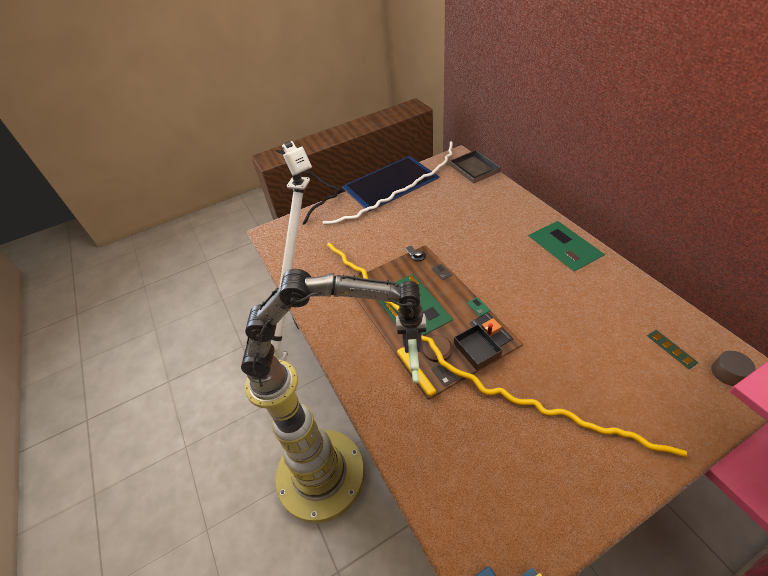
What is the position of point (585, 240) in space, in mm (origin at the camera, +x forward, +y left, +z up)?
(1966, -896, 211)

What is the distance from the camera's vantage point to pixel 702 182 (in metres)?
1.749

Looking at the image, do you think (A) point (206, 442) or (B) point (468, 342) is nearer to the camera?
(B) point (468, 342)

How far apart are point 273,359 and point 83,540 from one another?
4.914 feet

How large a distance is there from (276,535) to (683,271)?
217.2 centimetres

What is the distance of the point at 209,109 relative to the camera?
10.571 feet

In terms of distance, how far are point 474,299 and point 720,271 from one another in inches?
41.11

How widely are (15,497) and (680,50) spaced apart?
11.458ft

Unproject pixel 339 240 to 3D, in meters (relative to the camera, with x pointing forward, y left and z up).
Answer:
(2.119, 0.213, 0.228)

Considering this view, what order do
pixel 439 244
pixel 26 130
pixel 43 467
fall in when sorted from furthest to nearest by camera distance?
pixel 26 130 > pixel 43 467 > pixel 439 244

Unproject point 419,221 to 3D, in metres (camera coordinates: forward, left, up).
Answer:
(2.162, -0.174, 0.325)

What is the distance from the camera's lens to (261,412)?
2375mm

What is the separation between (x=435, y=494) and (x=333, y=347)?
64.8 cm

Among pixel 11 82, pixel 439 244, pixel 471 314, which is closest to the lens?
pixel 471 314

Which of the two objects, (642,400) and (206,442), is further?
(206,442)

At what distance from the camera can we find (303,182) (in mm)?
1455

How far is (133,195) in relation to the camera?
3334mm

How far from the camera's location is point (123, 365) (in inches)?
104.92

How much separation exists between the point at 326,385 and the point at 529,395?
126.4 cm

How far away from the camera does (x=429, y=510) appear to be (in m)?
1.286

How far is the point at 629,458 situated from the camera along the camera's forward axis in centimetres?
133.4

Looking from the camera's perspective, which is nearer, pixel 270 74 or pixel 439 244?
pixel 439 244

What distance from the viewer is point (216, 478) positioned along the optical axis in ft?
7.078
